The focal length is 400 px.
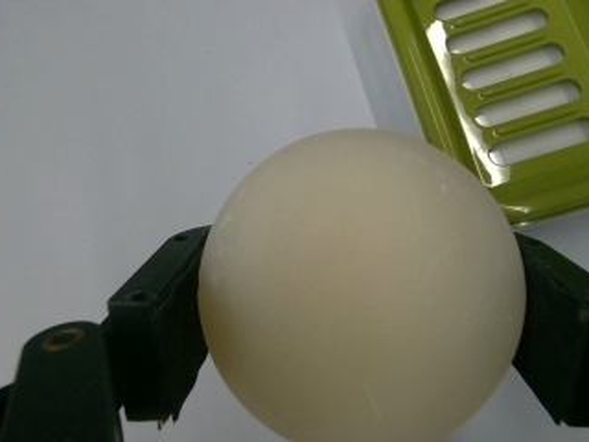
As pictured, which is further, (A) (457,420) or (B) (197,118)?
(B) (197,118)

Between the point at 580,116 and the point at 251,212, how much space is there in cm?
14.3

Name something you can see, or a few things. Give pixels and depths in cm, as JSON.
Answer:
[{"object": "soap", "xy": [361, 284], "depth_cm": 7.1}, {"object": "slotted green dish", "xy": [564, 102], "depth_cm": 15.2}]

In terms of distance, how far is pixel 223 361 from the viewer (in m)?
0.08

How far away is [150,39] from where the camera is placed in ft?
0.69

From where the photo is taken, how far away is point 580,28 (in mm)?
151

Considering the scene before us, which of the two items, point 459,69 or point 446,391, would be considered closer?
point 446,391

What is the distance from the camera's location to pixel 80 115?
8.23 inches

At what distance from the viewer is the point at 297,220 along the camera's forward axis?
0.07 meters

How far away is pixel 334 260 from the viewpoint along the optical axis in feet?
0.24

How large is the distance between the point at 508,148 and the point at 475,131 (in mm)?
14

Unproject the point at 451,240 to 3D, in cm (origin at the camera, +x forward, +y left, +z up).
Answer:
(7.2, -2.9, -0.4)

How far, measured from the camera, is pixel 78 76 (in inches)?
8.42

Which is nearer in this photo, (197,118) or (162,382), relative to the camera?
(162,382)

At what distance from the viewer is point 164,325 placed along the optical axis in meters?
0.07

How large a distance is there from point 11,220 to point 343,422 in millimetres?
204

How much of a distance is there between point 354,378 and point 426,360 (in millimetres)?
13

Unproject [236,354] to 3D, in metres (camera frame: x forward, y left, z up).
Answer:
(0.078, 0.011, -0.026)
